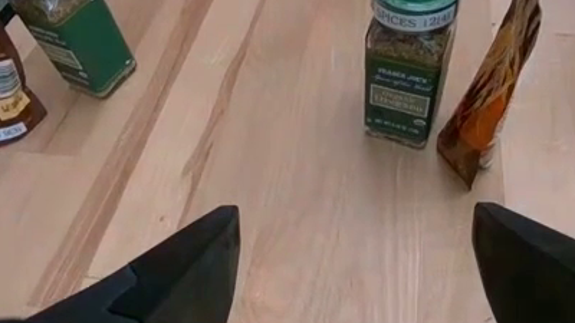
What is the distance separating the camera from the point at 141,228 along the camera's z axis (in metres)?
0.286

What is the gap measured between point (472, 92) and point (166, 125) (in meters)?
0.204

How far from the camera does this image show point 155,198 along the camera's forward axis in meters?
0.297

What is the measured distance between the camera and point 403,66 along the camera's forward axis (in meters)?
0.240

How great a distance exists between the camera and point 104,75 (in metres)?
0.341

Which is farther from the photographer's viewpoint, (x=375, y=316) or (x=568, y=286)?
(x=375, y=316)

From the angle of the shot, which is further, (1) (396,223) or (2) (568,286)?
(1) (396,223)

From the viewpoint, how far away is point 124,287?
6.8 cm

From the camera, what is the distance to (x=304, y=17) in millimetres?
379

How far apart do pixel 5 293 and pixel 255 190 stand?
0.502ft

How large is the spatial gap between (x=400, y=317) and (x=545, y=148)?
5.62 inches

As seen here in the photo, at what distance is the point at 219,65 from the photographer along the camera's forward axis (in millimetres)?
358

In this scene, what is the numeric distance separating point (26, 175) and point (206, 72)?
142 millimetres

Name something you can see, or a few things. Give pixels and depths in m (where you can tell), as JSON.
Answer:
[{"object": "upright orange packet", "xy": [496, 72]}, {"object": "green-lidded jar", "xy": [413, 49], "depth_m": 0.229}]

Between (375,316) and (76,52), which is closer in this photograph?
(375,316)

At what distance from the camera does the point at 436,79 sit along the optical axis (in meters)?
0.243

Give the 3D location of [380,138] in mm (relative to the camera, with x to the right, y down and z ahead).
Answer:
(61, -15, 301)

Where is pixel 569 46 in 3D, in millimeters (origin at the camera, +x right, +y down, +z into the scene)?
(207, -84, 326)
